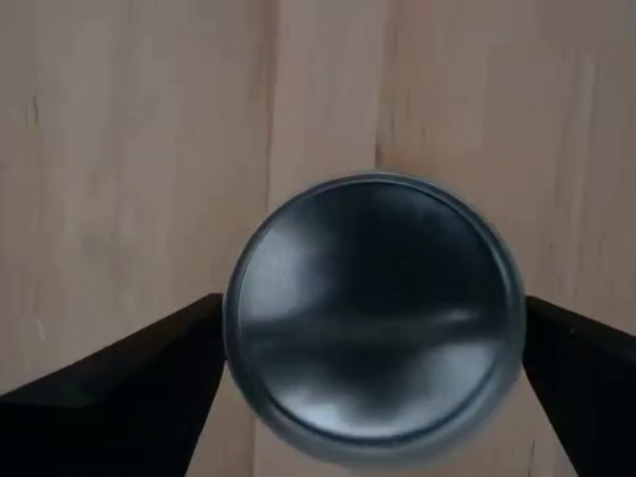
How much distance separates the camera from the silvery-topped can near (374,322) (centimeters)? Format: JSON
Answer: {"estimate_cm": 9.2}
